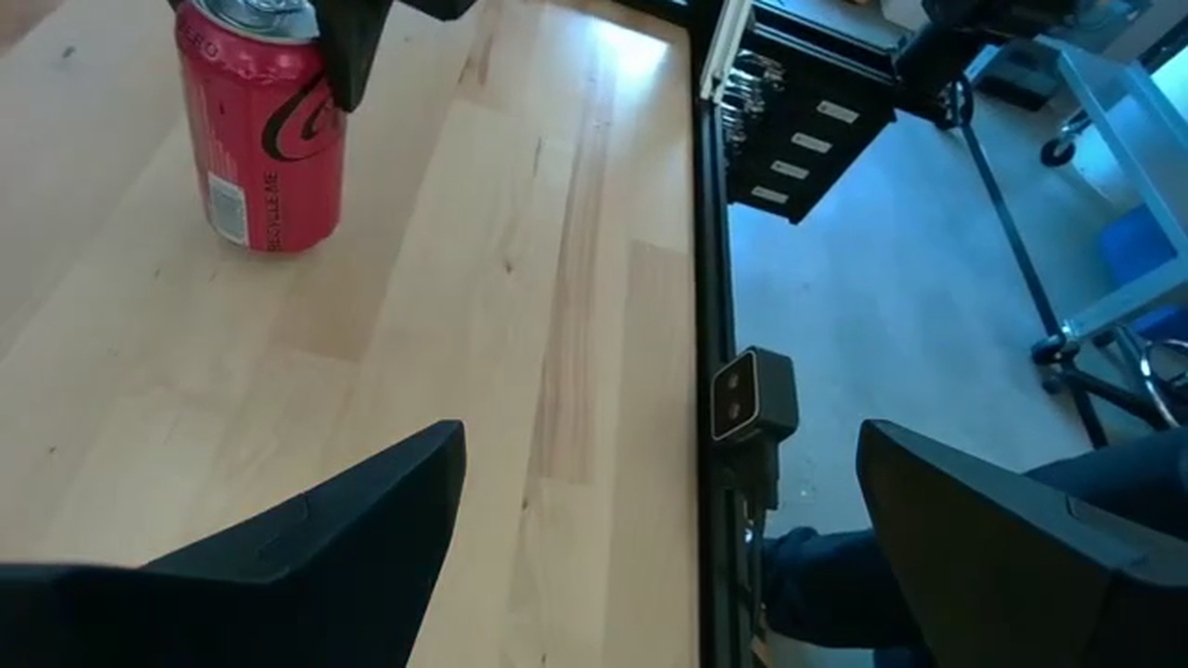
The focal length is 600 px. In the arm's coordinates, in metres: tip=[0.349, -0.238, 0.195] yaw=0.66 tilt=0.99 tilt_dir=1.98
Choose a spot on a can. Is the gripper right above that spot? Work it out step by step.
Can: at (266, 117)
Where the gripper would land: (464, 623)
Offset right in the image: about -0.120 m
Offset up in the image: about 0.165 m
Image right, in the arm's axes = (cos(yaw), sin(yaw)) = (cos(0.66), sin(0.66)) = (0.790, 0.613)
Image up, in the arm's axes = (-sin(yaw), cos(yaw)) = (-0.613, 0.790)
Move = offset right * image right + offset up * image up = -0.120 * (0.790, 0.613) + 0.165 * (-0.613, 0.790) = (-0.196, 0.057) m
Goal = tip + move = (0.349, -0.238) + (-0.196, 0.057) = (0.153, -0.181) m
Length of the move = sqrt((-0.196)^2 + 0.057^2) = 0.204 m
Lined up (within 0.02 m)? 0.204 >= 0.02, so no
